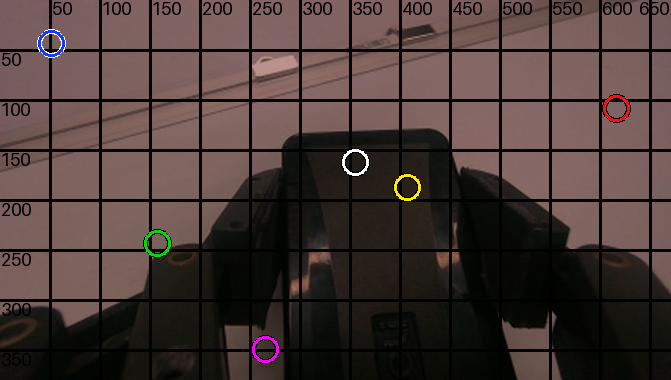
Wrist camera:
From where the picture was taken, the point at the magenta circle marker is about 4.0 inches away.
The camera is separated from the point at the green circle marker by 4.6 inches.
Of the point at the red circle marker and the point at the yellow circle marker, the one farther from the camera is the point at the red circle marker.
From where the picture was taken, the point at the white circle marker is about 3.8 inches away.
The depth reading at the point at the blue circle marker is 6.7 inches.
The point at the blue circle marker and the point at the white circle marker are 7.0 inches apart.
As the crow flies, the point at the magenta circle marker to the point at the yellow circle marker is 2.5 inches.
